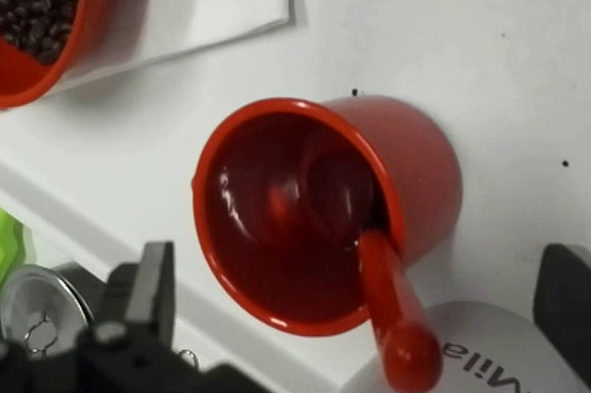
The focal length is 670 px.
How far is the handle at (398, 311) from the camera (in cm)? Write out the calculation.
Physical size ≈ 1.2 cm
Opposite edges: (371, 319), (420, 305)
Apparent size = √((420 - 371)² + (319 - 305)²) = 51 px
Depth = focal length × physical size / apparent size = 670 × 1.2 / 51 = 15.8 cm
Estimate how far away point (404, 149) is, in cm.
24.4
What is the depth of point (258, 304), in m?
0.26
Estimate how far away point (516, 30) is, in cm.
25.7
